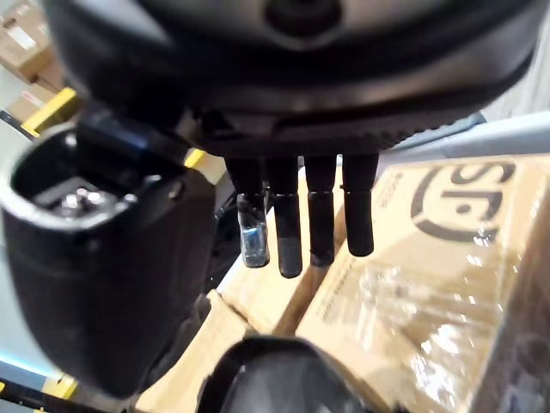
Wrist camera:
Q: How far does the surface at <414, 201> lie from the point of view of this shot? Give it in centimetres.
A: 21.1 cm
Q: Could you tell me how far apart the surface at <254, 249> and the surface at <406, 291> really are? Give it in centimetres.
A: 11.2 cm
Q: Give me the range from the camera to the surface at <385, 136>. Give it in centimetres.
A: 6.9 cm
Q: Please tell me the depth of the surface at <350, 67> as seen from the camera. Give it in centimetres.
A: 4.8 cm
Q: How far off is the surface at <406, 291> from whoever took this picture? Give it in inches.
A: 6.7 in
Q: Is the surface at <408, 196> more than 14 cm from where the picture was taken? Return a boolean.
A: True
